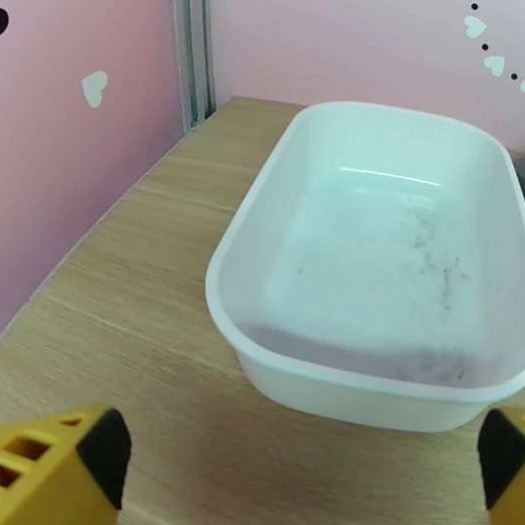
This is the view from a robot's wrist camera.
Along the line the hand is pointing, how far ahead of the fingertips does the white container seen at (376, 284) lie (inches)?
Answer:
6.4 in
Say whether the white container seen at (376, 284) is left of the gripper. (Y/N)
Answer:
N
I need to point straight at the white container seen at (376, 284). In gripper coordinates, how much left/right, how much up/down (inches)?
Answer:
1.9 in to the right; 2.7 in down
